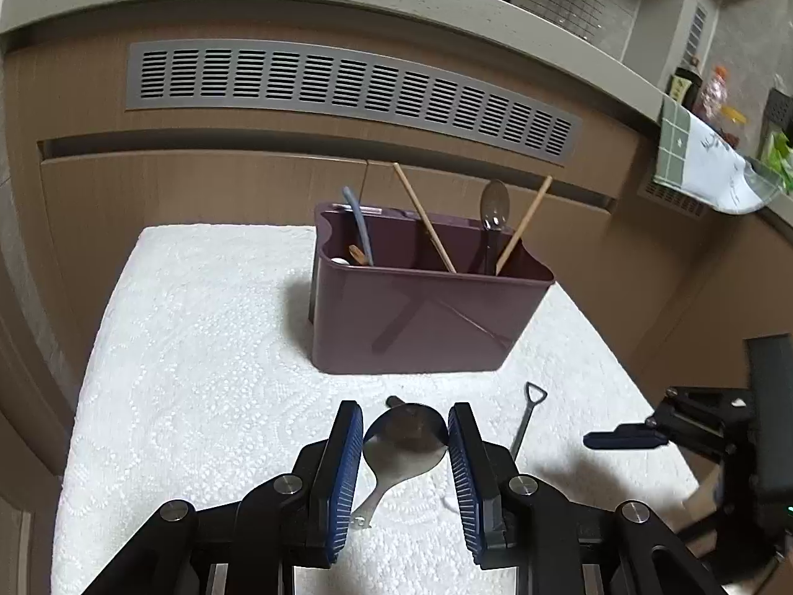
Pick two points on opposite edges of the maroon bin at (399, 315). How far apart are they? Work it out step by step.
Physical size ~ 13.4 cm
Edges: (427, 372), (435, 215)
Apparent size = sqrt((435 - 427)**2 + (372 - 215)**2) = 157 px
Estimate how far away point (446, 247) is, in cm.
33.5
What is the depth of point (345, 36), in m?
0.33
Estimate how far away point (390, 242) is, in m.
0.32
